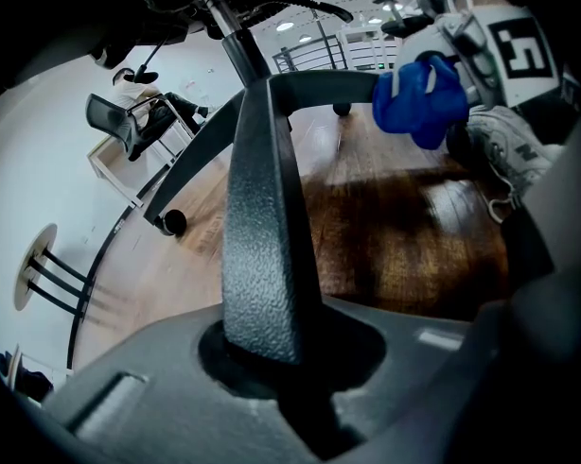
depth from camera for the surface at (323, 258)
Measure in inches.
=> ~6.1 inches.
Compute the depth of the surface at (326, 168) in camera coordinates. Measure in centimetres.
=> ~23.7 centimetres.
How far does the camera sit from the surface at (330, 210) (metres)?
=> ~0.185 metres.
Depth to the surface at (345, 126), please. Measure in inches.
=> ~12.5 inches.
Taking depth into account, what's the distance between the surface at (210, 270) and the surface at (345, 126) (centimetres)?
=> ~45.8 centimetres.
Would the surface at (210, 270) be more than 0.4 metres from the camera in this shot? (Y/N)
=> N.
